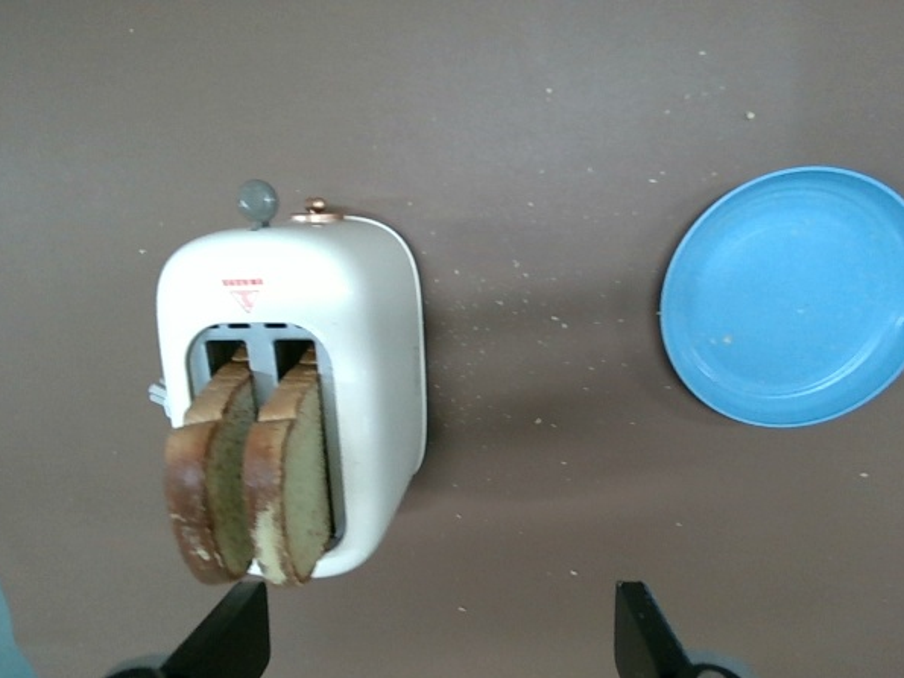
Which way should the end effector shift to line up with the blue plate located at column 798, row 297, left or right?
right
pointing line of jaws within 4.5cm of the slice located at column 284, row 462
nope
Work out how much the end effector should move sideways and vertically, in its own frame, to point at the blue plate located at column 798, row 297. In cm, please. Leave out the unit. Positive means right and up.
25.7, 9.4
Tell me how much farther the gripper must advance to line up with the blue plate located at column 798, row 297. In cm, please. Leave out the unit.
30.2
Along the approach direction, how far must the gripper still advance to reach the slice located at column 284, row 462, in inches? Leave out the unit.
4.8
